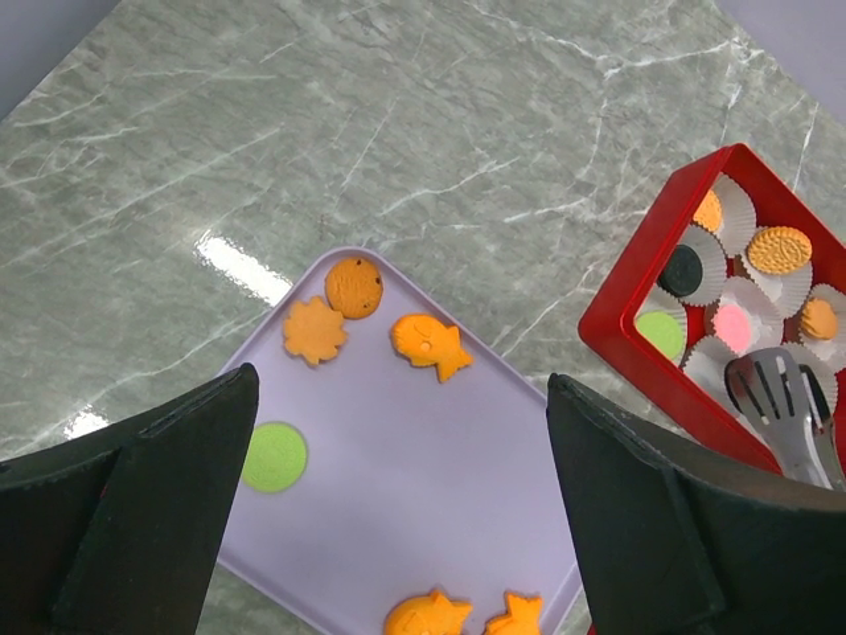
Seen from the camera, does reaching the green cookie at (278, 453) from its left put the hand between the pink cookie at (732, 327) and the green cookie at (278, 453)?
(A) no
(B) yes
(A) no
Right or left: which direction should I push the green cookie at (278, 453) to close its gap with the photo's centre line?
(A) right
(B) left
(A) right
